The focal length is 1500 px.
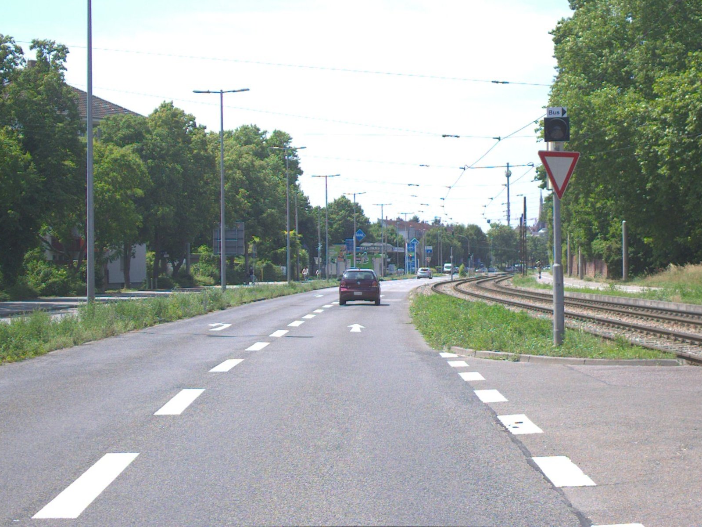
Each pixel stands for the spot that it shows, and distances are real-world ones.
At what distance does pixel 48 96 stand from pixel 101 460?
225ft

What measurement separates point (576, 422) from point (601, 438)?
1344 millimetres

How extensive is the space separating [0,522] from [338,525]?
6.54 feet

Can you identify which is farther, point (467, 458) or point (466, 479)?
point (467, 458)

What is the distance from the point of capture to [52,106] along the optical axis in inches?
3018

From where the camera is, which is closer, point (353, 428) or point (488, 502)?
point (488, 502)

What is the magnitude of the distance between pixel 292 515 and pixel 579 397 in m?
7.91

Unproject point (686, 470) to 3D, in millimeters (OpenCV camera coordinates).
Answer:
(2333, 1428, 10430)

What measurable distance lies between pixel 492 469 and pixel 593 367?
10106 mm

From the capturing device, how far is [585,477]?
34.1ft

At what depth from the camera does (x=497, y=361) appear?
23766 mm

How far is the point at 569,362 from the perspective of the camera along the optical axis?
2166 centimetres

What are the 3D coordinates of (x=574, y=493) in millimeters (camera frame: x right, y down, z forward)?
(1443, 1473, 9705)

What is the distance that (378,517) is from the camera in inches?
353

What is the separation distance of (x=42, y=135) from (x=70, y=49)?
15.6 feet

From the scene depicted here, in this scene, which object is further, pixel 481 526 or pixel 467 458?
pixel 467 458

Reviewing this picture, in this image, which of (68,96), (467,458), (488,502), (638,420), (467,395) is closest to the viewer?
(488,502)

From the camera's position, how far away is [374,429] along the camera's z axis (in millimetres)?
13790

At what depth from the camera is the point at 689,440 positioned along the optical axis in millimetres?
12132

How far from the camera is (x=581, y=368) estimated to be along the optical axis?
21.1 m

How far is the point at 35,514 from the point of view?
29.8 feet

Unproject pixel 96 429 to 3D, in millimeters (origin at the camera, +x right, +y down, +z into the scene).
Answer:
(-2399, 1552, 14187)

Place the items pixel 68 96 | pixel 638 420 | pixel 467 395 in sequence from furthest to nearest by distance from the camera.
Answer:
pixel 68 96, pixel 467 395, pixel 638 420
